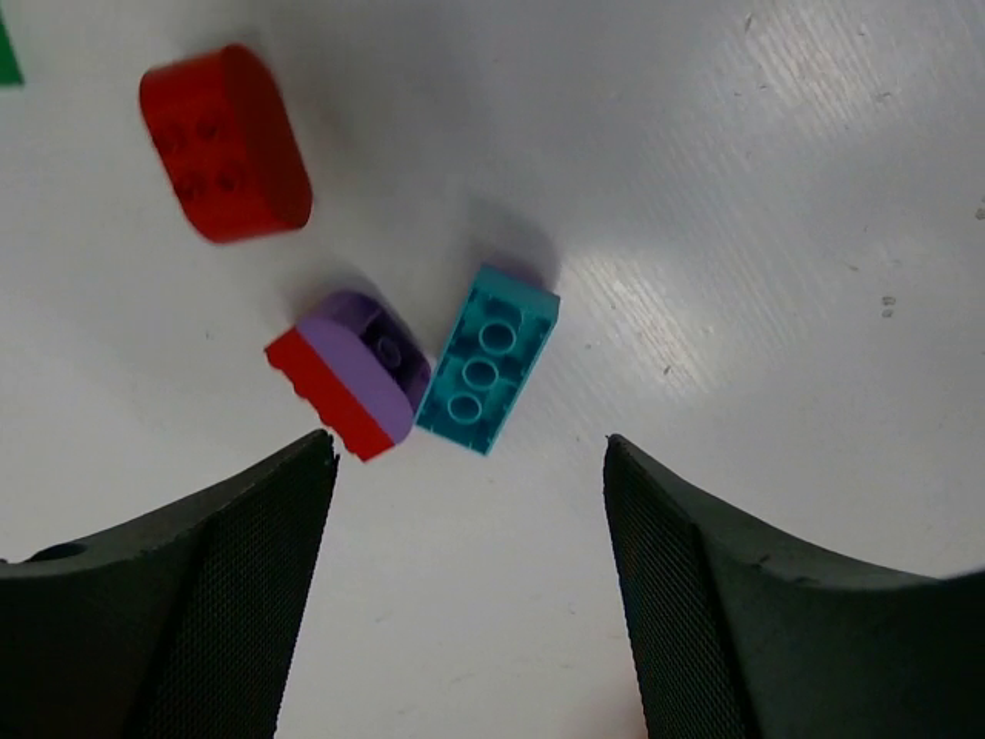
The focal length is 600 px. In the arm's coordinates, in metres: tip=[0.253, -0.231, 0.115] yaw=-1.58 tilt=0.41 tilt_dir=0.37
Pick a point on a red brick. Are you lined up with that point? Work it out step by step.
Red brick: pixel (227, 142)
Going straight down, the gripper lands at: (507, 332)
Error right in the image ≈ -0.094 m
Error up in the image ≈ 0.059 m
Image right, in the arm's axes = (cos(yaw), sin(yaw)) = (cos(-1.58), sin(-1.58)) = (-0.009, -1.000)
Image up, in the arm's axes = (-sin(yaw), cos(yaw)) = (1.000, -0.009)
Move = error right × image right + error up × image up = -0.094 × (-0.009, -1.000) + 0.059 × (1.000, -0.009) = (0.060, 0.093) m
Target = tip + move = (0.253, -0.231) + (0.060, 0.093) = (0.313, -0.138) m
Distance to move = √(0.060² + 0.093²) = 0.111 m
Lined up (within 0.02 m)? 0.111 ≥ 0.02, so no
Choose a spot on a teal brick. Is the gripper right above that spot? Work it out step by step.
Teal brick: pixel (490, 359)
Going straight down, the gripper lands at: (507, 332)
Error right in the image ≈ -0.006 m
Error up in the image ≈ -0.010 m
Image right, in the arm's axes = (cos(yaw), sin(yaw)) = (cos(-1.58), sin(-1.58)) = (-0.009, -1.000)
Image up, in the arm's axes = (-sin(yaw), cos(yaw)) = (1.000, -0.009)
Move = error right × image right + error up × image up = -0.006 × (-0.009, -1.000) + (-0.010) × (1.000, -0.009) = (-0.010, 0.006) m
Target = tip + move = (0.253, -0.231) + (-0.010, 0.006) = (0.243, -0.225) m
Distance to move = √((-0.010)² + 0.006²) = 0.012 m
Lined up (within 0.02 m)? 0.012 < 0.02, so yes
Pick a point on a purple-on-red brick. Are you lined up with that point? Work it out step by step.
Purple-on-red brick: pixel (354, 374)
Going straight down, the gripper lands at: (507, 332)
Error right in the image ≈ -0.061 m
Error up in the image ≈ -0.027 m
Image right, in the arm's axes = (cos(yaw), sin(yaw)) = (cos(-1.58), sin(-1.58)) = (-0.009, -1.000)
Image up, in the arm's axes = (-sin(yaw), cos(yaw)) = (1.000, -0.009)
Move = error right × image right + error up × image up = -0.061 × (-0.009, -1.000) + (-0.027) × (1.000, -0.009) = (-0.026, 0.061) m
Target = tip + move = (0.253, -0.231) + (-0.026, 0.061) = (0.227, -0.170) m
Distance to move = √((-0.026)² + 0.061²) = 0.066 m
Lined up (within 0.02 m)? 0.066 ≥ 0.02, so no
